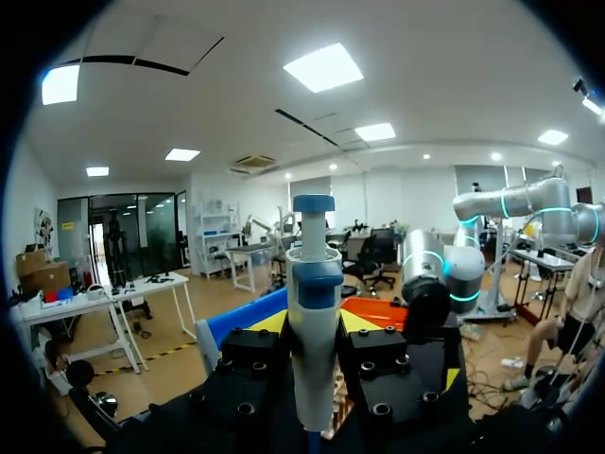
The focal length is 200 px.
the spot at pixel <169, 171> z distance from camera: 3732 mm
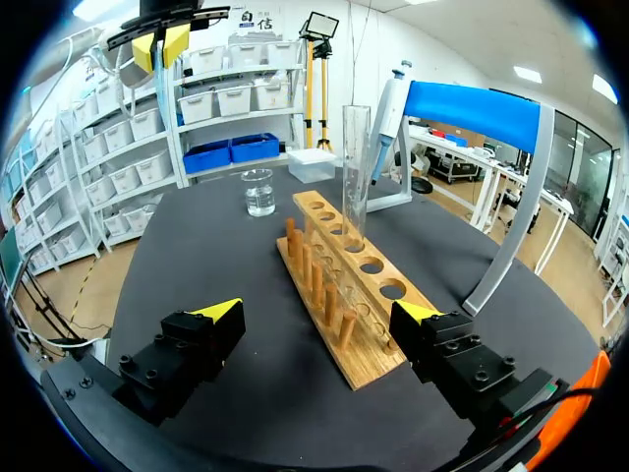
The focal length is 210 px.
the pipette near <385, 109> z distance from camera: 278 mm
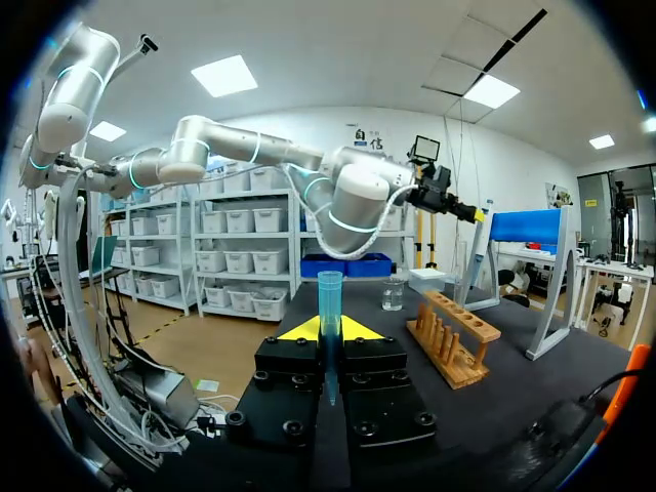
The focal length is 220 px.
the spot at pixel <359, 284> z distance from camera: 875 mm
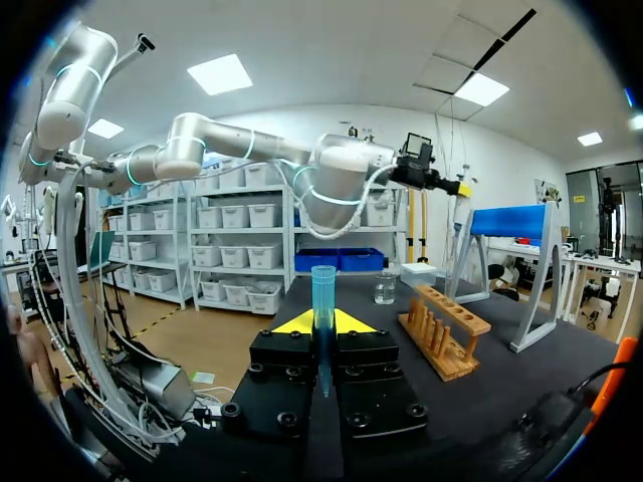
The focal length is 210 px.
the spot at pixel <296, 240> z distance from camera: 2354 mm
